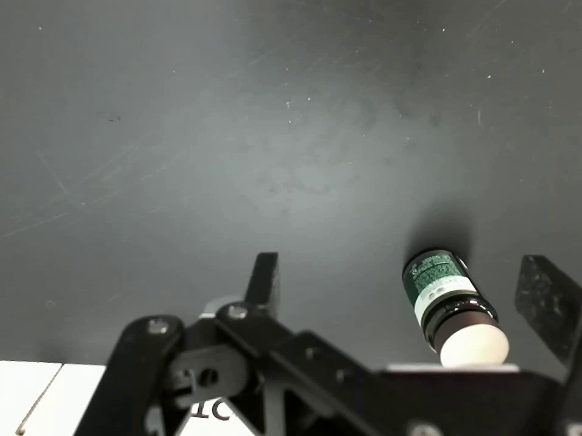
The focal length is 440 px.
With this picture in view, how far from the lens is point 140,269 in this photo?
44.8 cm

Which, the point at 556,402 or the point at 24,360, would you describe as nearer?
the point at 556,402

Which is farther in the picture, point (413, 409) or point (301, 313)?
point (301, 313)

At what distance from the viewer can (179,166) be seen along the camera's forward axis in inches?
15.84

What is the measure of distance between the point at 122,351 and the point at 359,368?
0.052m

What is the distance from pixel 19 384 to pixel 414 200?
17.59 inches

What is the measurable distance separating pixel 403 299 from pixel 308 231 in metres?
0.132

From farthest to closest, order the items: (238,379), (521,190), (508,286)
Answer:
(508,286) > (521,190) > (238,379)

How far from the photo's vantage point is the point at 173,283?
1.493 feet

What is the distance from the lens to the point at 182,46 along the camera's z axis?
14.23 inches

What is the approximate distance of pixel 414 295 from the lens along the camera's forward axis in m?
0.406

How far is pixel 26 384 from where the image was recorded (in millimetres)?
480

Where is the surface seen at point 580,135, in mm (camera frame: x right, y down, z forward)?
(263, -75, 390)

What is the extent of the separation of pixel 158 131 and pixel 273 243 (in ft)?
0.477

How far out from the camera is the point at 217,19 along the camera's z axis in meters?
0.353

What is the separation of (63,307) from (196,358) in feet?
1.362

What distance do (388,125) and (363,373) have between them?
0.330 metres

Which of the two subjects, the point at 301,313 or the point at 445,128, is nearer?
the point at 445,128

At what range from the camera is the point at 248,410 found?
110mm

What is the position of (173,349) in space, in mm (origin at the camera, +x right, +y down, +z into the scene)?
(-26, 30, 102)

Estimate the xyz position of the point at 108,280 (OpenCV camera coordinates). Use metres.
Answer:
(-0.180, 0.062, 0.453)

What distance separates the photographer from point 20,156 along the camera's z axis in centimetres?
39.9

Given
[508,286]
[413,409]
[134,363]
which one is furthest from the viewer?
[508,286]
